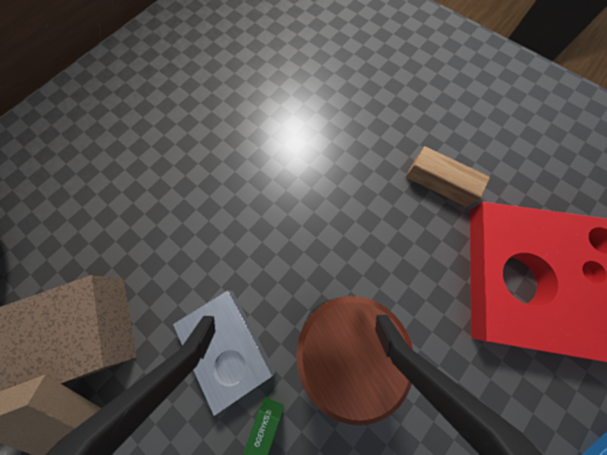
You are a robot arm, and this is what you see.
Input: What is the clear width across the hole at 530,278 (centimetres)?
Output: 5.1
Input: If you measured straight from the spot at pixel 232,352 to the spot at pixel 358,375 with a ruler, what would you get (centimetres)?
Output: 14.5
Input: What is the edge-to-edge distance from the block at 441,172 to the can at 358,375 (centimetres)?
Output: 16.0
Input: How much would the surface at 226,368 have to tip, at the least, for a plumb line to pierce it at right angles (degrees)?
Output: 0
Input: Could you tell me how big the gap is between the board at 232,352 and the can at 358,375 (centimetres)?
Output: 3.4
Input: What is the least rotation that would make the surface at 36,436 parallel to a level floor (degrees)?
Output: 50
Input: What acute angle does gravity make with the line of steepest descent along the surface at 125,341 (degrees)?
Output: 0
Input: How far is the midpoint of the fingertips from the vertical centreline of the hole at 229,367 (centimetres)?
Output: 8.4
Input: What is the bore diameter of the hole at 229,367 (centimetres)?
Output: 3.1
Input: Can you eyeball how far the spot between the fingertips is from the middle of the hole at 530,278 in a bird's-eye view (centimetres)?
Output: 22.3
